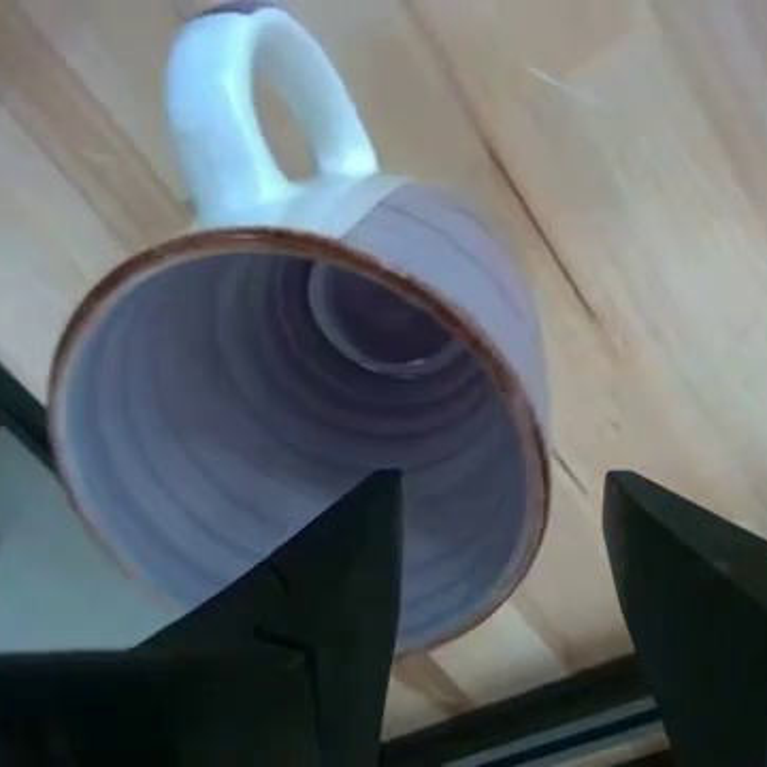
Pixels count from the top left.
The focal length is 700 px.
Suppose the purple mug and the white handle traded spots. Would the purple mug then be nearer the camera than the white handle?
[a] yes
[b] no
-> a
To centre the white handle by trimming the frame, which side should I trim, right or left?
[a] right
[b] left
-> a
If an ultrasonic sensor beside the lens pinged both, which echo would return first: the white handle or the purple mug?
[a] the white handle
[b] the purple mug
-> a
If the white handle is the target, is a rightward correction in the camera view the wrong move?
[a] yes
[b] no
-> a
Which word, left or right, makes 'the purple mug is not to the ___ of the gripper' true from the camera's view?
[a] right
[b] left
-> a
